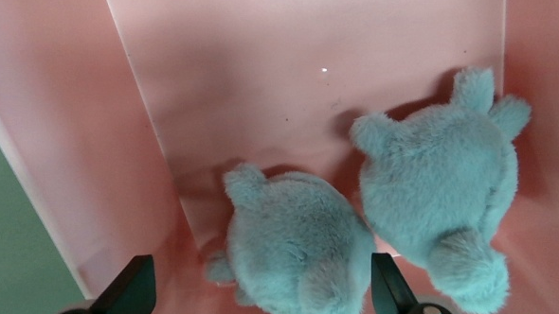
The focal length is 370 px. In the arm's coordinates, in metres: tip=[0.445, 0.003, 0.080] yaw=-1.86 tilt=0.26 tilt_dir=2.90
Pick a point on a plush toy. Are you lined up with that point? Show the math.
Plush toy: pixel (440, 167)
Where the gripper would land: (265, 214)
Offset right in the image ≈ 0.087 m
Offset up in the image ≈ 0.031 m
Image right, in the arm's axes = (cos(yaw), sin(yaw)) = (cos(-1.86), sin(-1.86)) = (-0.285, -0.958)
Image up, in the arm's axes = (-sin(yaw), cos(yaw)) = (0.958, -0.285)
Move = offset right * image right + offset up * image up = 0.087 * (-0.285, -0.958) + 0.031 * (0.958, -0.285) = (0.005, -0.092) m
Target = tip + move = (0.445, 0.003) + (0.005, -0.092) = (0.450, -0.089) m
Length of the move = sqrt(0.005^2 + (-0.092)^2) = 0.092 m
Lined up (within 0.02 m)? 0.092 >= 0.02, so no
